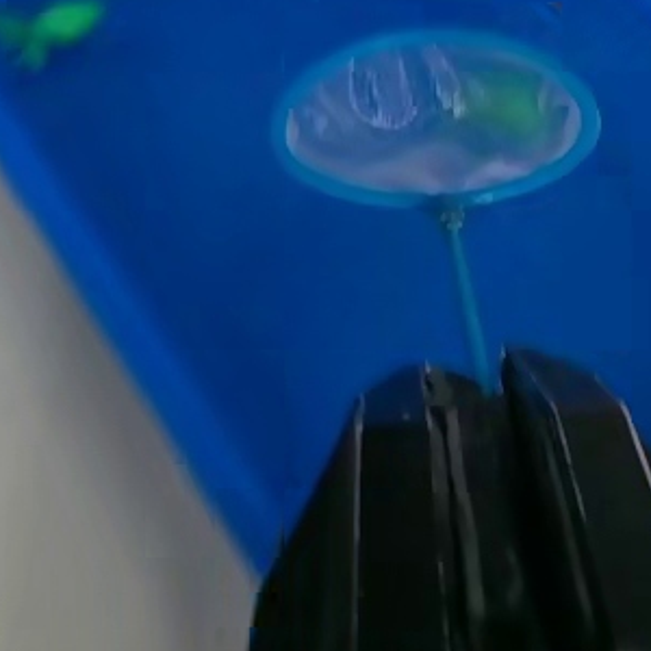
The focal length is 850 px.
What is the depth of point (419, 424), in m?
0.07
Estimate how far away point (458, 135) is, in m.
0.20
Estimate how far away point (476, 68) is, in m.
0.21
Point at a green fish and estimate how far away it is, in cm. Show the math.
Location: (64, 22)
Endpoints: (0, 43), (96, 25)
Apparent span = sqrt((96 - 0)^2 + (43 - 25)^2) = 98 px
Real span ≈ 3.2 cm
Distance = focal length * real span / apparent span = 850 * 3.2 / 98 = 27.8 cm
